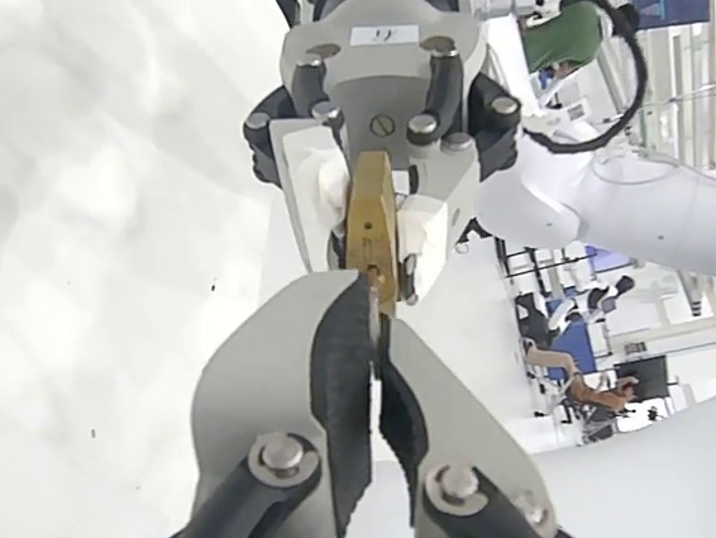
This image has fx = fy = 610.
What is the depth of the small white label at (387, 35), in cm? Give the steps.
Real size: about 2.4 cm
Edges: (351, 35), (419, 35)
Apparent size = 419 - 351 = 68 px
Distance = focal length * real size / apparent size = 610 * 2.4 / 68 = 21.5 cm
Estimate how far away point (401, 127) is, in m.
0.19
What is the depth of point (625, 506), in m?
0.40
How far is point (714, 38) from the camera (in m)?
5.28
